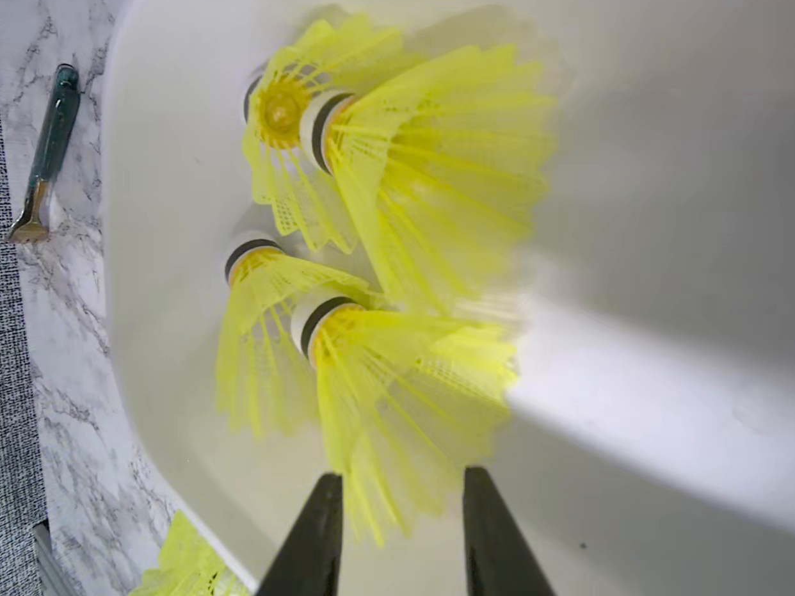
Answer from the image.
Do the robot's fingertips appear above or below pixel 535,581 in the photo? above
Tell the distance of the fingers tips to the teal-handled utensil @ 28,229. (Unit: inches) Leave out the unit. 17.3
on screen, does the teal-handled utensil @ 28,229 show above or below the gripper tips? above
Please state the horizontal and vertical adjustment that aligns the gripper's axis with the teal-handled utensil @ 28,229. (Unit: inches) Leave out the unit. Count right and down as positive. [-13.0, 2.4]
